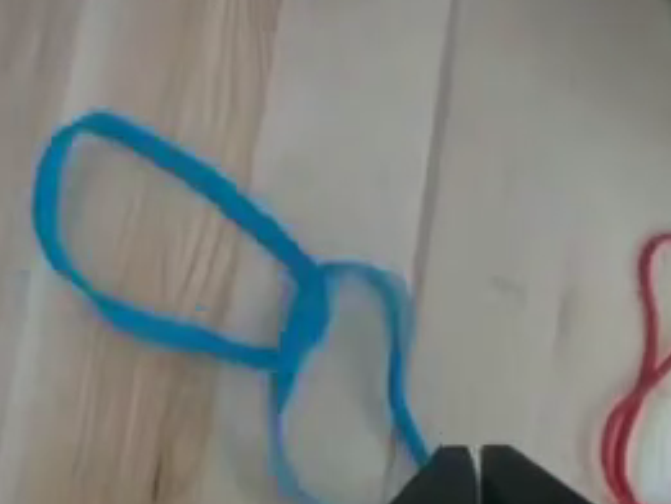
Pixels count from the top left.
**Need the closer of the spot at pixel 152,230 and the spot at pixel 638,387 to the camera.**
The spot at pixel 152,230

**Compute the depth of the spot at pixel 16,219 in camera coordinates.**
19 centimeters

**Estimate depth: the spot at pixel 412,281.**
21 centimeters

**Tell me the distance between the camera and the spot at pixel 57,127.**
19 centimeters

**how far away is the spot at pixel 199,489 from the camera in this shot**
19 centimeters

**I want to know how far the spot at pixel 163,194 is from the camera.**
20 centimeters

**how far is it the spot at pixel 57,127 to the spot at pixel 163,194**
3 centimeters

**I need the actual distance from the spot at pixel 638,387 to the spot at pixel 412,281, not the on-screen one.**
7 centimeters

